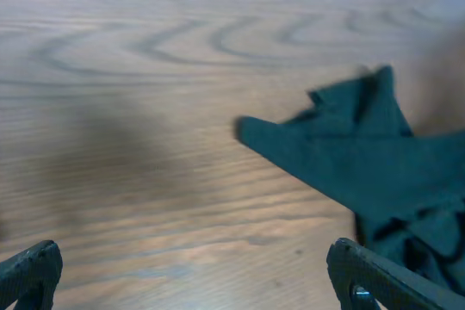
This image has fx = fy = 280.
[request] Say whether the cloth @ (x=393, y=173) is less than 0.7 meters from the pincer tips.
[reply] yes
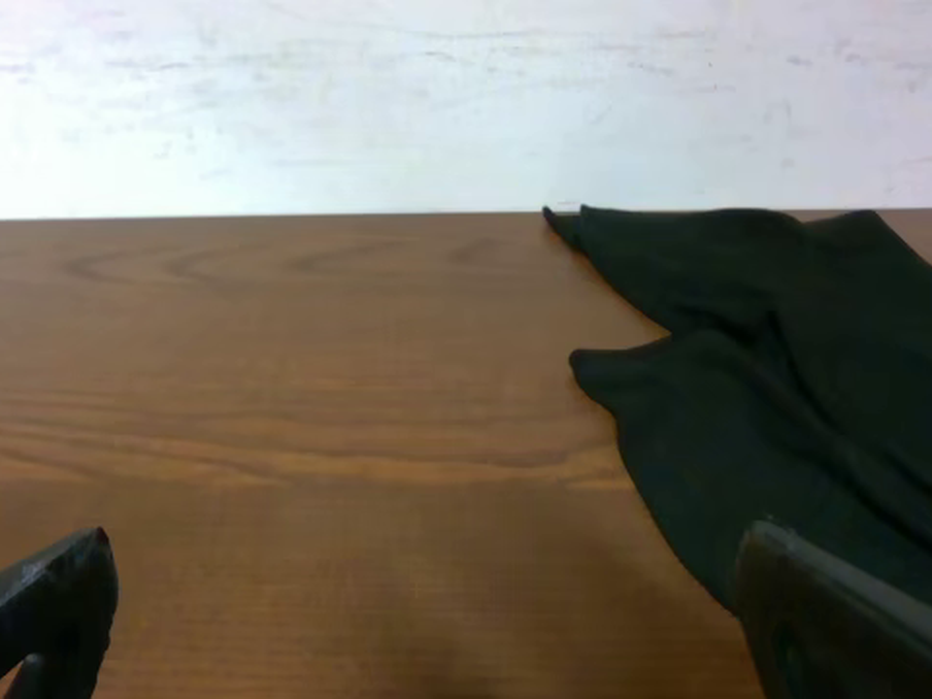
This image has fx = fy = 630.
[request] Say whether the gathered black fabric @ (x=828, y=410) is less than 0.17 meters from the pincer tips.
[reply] no
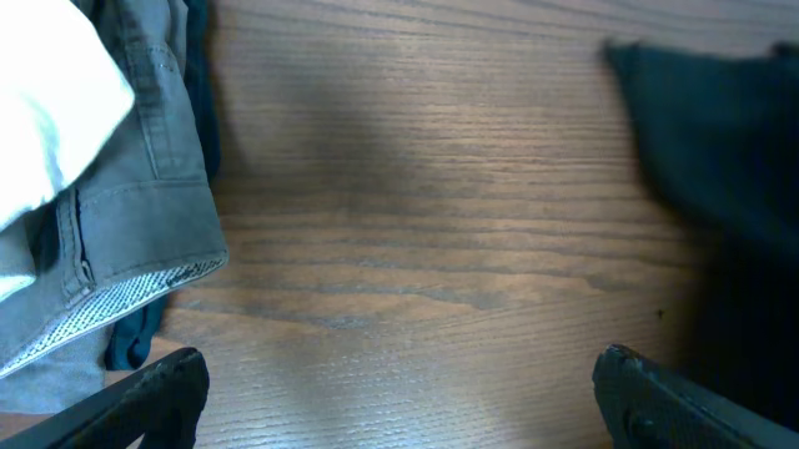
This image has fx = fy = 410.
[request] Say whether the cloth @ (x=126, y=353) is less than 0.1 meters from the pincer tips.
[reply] no
